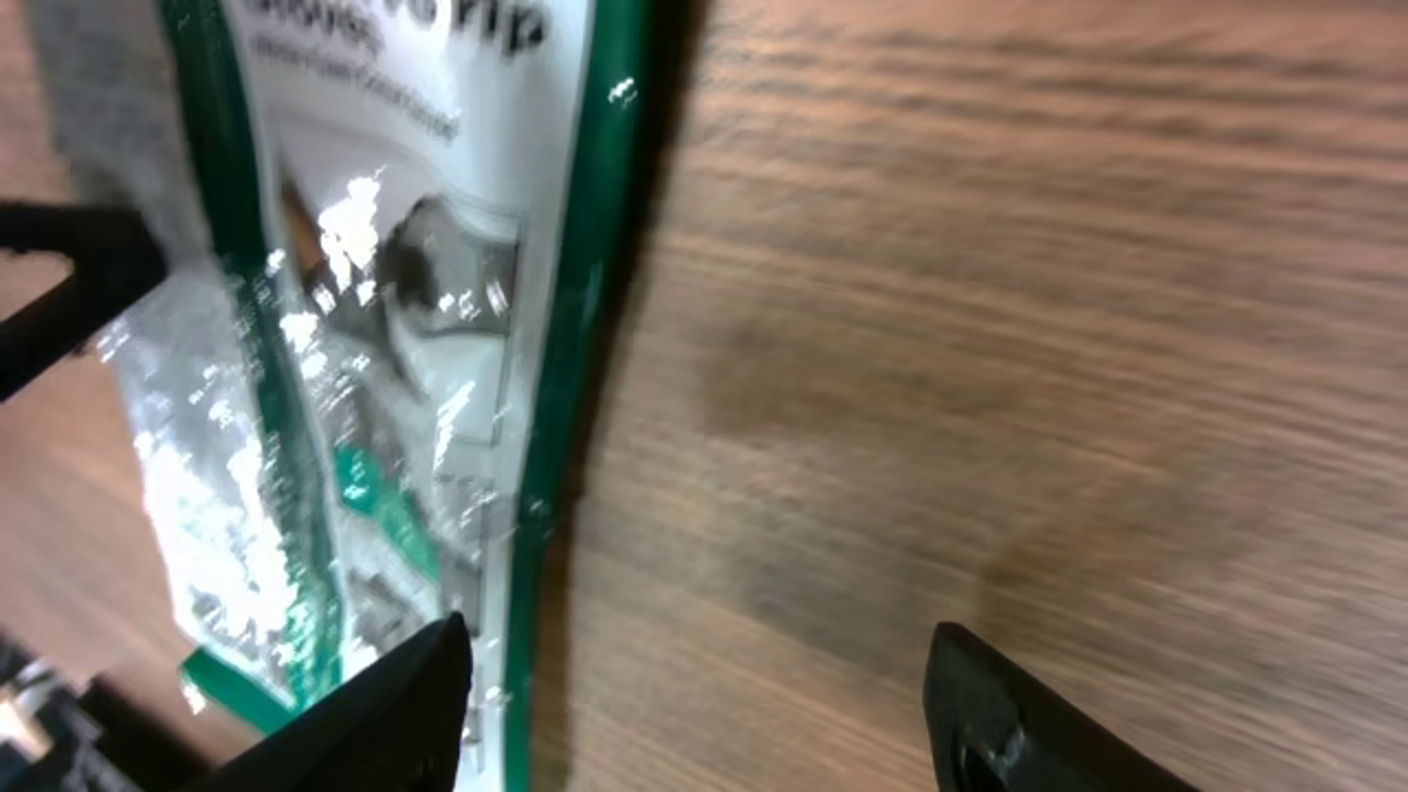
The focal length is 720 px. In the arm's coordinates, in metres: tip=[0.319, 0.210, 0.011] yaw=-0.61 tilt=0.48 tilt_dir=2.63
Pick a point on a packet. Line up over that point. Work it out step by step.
Packet: at (348, 359)
Spot straight below the gripper: (765, 554)
Offset right in the picture ≈ -0.086 m
Offset up in the picture ≈ 0.017 m
Picture right, in the arm's axes = (cos(yaw), sin(yaw)) = (cos(-0.61), sin(-0.61)) = (0.820, -0.573)
Picture up, in the arm's axes = (-sin(yaw), cos(yaw)) = (0.573, 0.820)
Move = offset right * picture right + offset up * picture up = -0.086 * (0.820, -0.573) + 0.017 * (0.573, 0.820) = (-0.061, 0.063) m
New position = tip + move = (0.319, 0.210) + (-0.061, 0.063) = (0.258, 0.273) m
Distance to move = sqrt((-0.061)^2 + 0.063^2) = 0.088 m
Already lined up (within 0.02 m)? 0.088 >= 0.02, so no
